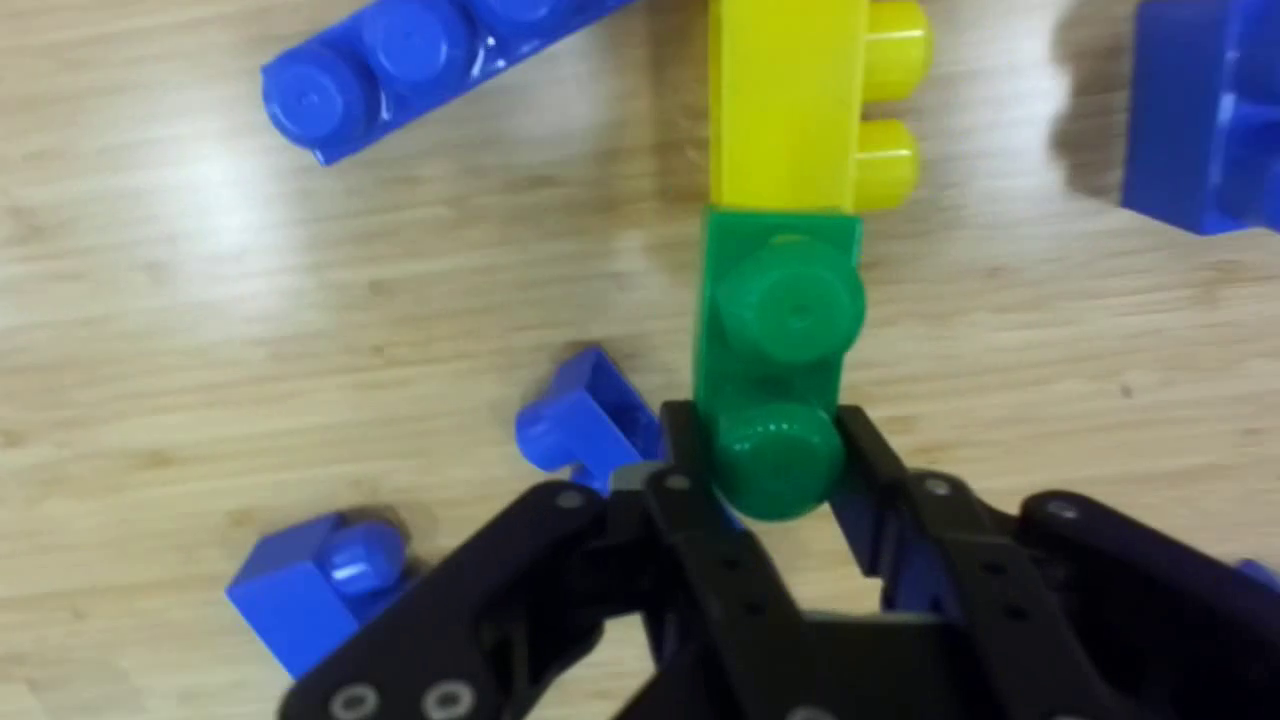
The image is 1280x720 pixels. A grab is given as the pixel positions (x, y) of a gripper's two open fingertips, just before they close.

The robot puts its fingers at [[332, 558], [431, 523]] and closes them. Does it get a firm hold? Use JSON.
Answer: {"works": false, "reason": "finger_hits_object"}

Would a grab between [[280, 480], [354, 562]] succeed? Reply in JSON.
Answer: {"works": false, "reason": "finger_hits_object"}

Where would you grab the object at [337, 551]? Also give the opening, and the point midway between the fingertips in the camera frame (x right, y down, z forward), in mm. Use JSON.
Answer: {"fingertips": [[294, 503], [381, 607]], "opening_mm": 59, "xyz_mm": [-120, 78, 294]}

